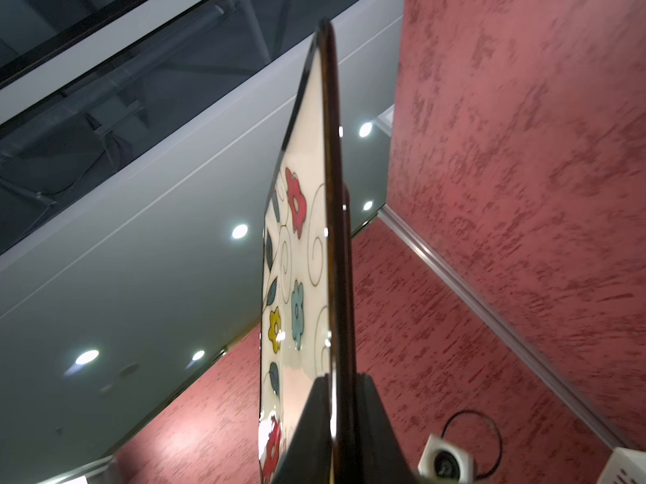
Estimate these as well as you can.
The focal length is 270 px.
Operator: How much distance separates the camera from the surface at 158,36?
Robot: 138.0 cm.
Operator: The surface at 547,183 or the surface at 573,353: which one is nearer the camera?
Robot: The surface at 547,183.
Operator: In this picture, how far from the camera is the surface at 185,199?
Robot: 179.4 cm.
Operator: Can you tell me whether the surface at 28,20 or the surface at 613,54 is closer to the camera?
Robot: The surface at 613,54.
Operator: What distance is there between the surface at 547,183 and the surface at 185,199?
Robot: 187.3 cm.
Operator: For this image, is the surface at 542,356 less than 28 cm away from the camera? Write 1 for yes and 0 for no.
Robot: 0
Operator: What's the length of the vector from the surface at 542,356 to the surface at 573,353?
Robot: 12.3 cm.
